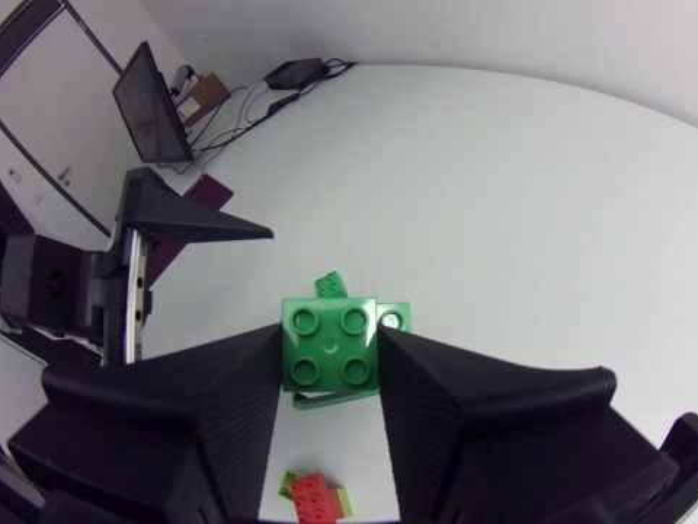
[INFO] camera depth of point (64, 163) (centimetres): 179.4
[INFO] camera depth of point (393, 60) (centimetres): 76.5
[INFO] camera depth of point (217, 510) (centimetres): 4.4
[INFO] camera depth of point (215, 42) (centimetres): 141.4
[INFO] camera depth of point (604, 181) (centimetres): 32.1
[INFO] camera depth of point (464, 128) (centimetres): 48.9
